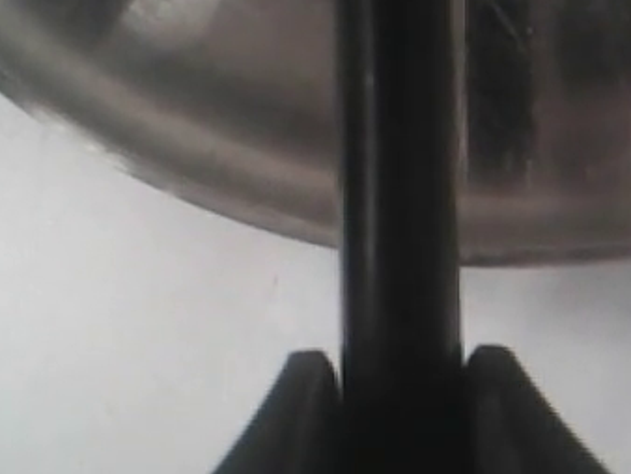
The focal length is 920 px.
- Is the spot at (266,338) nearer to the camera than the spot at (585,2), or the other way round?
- the spot at (585,2)
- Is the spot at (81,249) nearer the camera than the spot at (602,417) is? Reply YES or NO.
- NO
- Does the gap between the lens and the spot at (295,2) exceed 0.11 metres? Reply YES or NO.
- YES
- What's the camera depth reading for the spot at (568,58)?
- ~0.14 metres
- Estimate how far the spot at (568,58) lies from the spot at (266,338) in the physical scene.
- ~0.08 metres
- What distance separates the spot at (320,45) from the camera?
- ~0.15 metres
